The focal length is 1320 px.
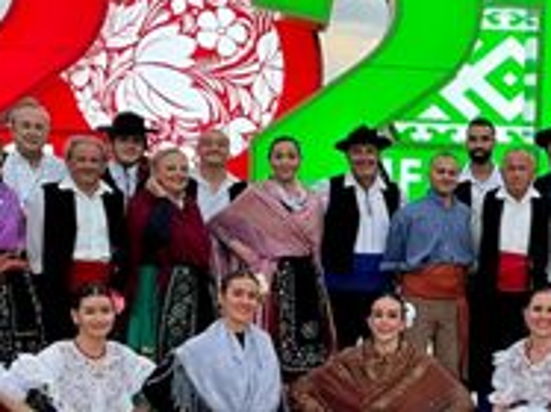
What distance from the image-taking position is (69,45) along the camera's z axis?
874cm

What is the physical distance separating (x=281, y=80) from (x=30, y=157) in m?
3.50

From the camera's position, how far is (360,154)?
255 inches

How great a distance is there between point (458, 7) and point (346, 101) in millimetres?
986

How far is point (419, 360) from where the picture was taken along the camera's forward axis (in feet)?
17.5

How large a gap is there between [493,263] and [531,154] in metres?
0.55

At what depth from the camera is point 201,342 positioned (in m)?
5.15

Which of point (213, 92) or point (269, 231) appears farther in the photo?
point (213, 92)

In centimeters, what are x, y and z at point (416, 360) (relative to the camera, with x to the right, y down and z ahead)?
(57, 63, 532)

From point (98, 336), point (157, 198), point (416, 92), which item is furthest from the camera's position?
point (416, 92)

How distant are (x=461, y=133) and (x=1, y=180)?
184 inches

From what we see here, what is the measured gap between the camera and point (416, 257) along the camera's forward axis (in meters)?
6.18

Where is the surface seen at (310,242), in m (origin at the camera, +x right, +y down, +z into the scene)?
(0.17, 0.17, 6.27)

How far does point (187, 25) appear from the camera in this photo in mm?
9495

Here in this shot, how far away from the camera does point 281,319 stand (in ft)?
20.5

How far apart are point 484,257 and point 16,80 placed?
379cm

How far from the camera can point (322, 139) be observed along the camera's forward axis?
8.80 metres

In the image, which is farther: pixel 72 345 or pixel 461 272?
pixel 461 272

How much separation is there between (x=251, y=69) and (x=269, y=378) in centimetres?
471

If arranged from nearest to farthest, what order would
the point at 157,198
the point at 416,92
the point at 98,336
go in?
the point at 98,336 → the point at 157,198 → the point at 416,92

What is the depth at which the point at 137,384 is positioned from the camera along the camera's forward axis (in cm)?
510

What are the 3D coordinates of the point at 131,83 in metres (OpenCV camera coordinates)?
(-1.02, -0.88, 9.60)
